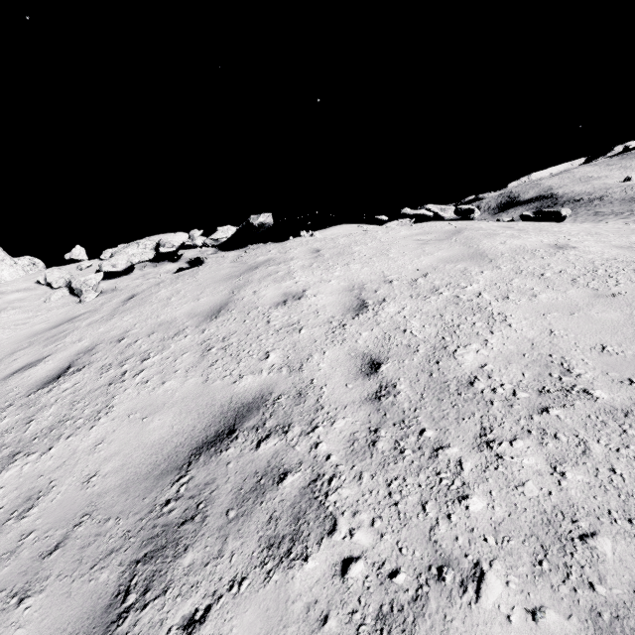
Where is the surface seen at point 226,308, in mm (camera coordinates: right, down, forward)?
(-1394, -145, 4875)

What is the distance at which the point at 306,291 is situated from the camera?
16.0ft

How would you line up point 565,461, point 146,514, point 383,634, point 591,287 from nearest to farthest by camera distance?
point 383,634 → point 565,461 → point 146,514 → point 591,287

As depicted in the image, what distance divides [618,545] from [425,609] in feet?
2.67

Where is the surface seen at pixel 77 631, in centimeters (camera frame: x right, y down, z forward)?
(-110, 144, 145)

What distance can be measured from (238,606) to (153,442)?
168 cm

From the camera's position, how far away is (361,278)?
5074mm

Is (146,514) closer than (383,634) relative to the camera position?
No

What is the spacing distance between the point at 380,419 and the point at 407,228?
6.13m

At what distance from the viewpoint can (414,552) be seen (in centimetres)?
141

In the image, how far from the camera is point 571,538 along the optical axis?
132 centimetres

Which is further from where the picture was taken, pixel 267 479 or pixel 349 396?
pixel 349 396

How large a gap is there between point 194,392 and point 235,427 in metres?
0.80

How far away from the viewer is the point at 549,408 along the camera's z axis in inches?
80.3

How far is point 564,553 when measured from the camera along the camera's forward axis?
4.19 feet

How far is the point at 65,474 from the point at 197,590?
185 cm

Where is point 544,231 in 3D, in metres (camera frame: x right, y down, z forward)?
(4.52, -1.71, 6.33)

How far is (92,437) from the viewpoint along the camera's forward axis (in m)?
2.93

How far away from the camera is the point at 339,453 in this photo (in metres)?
2.10

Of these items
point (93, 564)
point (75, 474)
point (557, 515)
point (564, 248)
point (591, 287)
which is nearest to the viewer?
point (557, 515)

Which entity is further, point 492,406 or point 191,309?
point 191,309

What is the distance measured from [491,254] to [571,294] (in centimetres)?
173

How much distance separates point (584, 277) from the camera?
3561 millimetres
